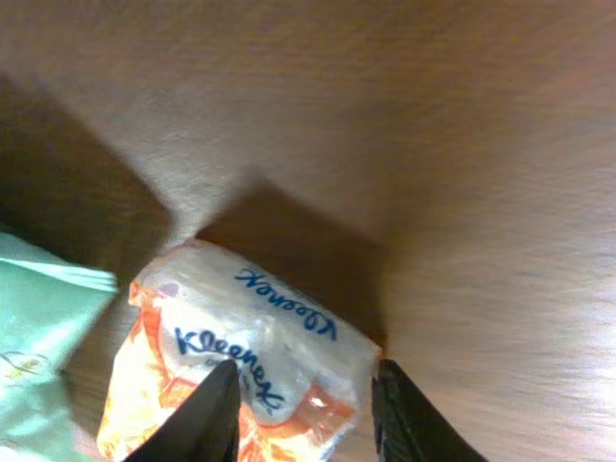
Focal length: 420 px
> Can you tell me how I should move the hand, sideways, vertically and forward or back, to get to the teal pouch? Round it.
It's 7 centimetres left, 2 centimetres up and 1 centimetre forward.
